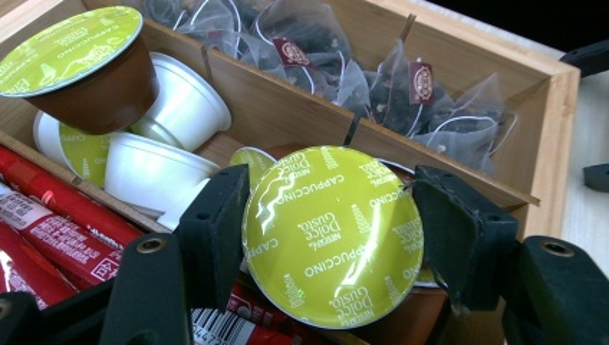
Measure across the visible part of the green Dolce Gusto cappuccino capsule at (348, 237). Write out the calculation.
Real span ≈ 4.6 cm
Endpoints: (243, 237), (422, 237)
Span in pixels = 422 - 243 = 179 px
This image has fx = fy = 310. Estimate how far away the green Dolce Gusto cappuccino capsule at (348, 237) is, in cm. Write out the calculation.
Depth = focal length * real span / span in pixels = 310 * 4.6 / 179 = 8.0 cm
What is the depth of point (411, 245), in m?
0.079
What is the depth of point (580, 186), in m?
0.201
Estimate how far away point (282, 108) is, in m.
0.135
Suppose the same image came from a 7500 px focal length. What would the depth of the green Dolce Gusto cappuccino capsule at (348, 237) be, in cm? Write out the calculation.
Depth = focal length * real span / span in pixels = 7500 * 4.6 / 179 = 192.7 cm
